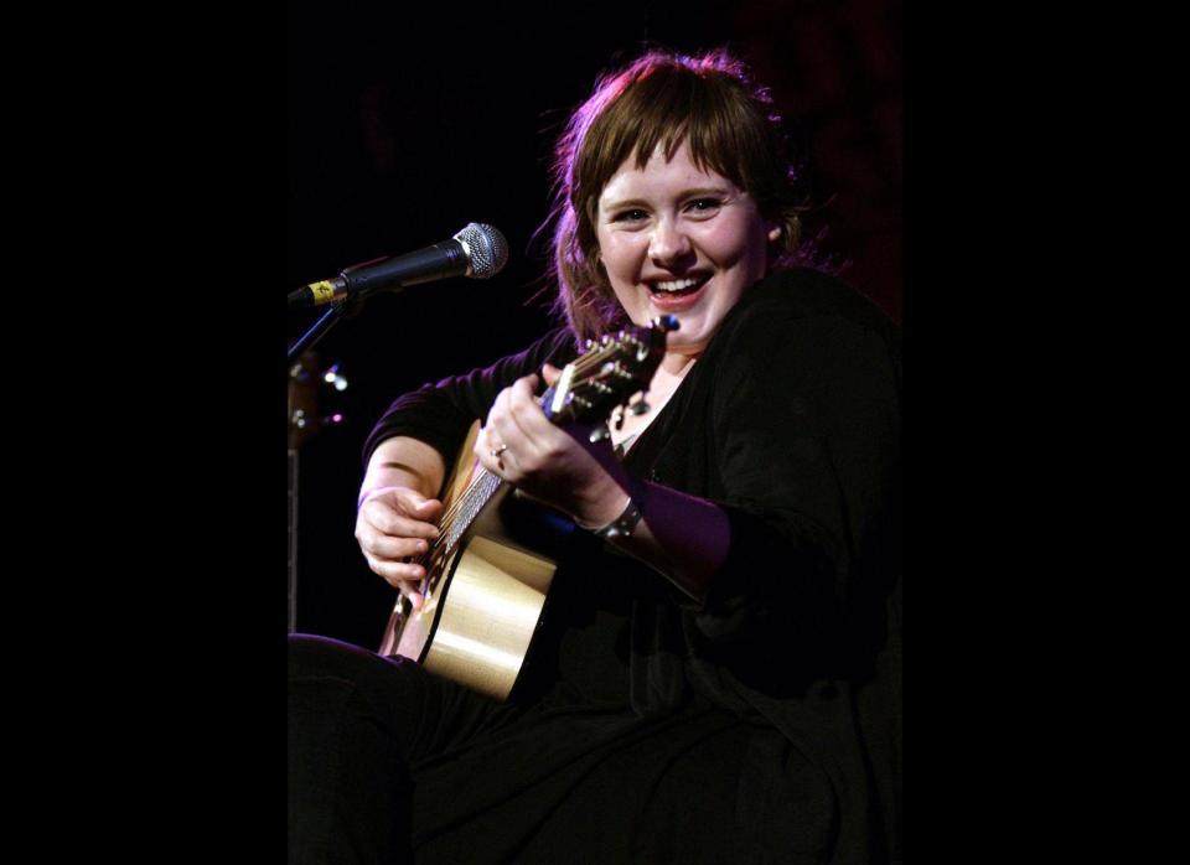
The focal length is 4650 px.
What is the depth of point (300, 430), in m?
4.236
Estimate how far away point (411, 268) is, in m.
4.271
